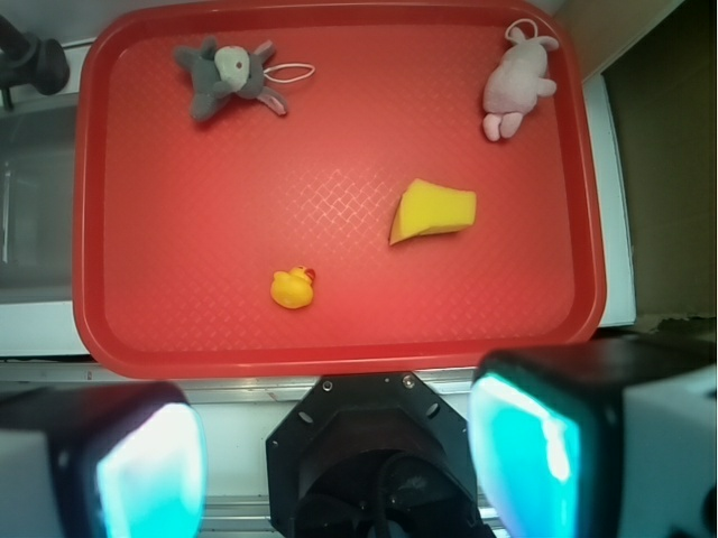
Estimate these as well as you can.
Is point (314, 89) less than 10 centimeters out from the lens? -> no
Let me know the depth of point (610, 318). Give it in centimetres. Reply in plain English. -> 29.9 centimeters, roughly.
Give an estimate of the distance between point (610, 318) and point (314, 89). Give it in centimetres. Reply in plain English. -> About 31.4 centimeters, straight-line.
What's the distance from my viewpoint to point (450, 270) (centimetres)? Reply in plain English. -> 29.2 centimeters.
